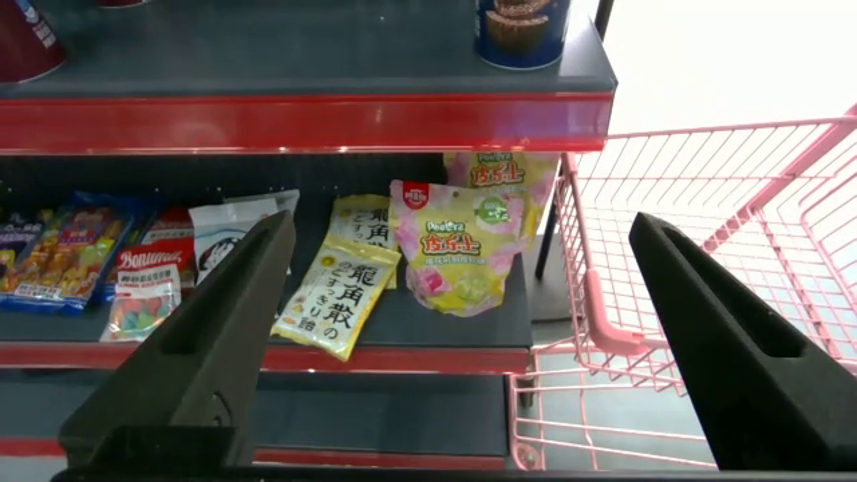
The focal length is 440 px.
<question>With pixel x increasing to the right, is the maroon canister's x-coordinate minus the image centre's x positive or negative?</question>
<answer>negative</answer>
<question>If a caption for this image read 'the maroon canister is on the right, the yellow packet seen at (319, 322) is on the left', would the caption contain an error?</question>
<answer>yes</answer>
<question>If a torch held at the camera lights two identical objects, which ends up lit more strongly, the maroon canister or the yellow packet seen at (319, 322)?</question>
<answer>the maroon canister</answer>
